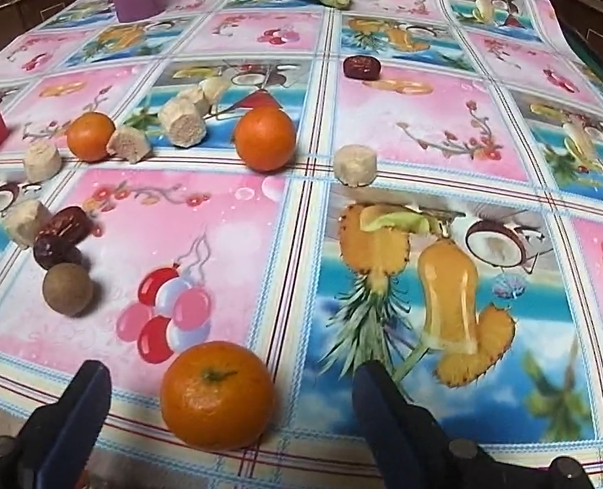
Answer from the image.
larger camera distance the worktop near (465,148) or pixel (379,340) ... the worktop near (465,148)
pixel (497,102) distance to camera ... 28 cm
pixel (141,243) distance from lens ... 18 cm
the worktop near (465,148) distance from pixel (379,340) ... 15 cm
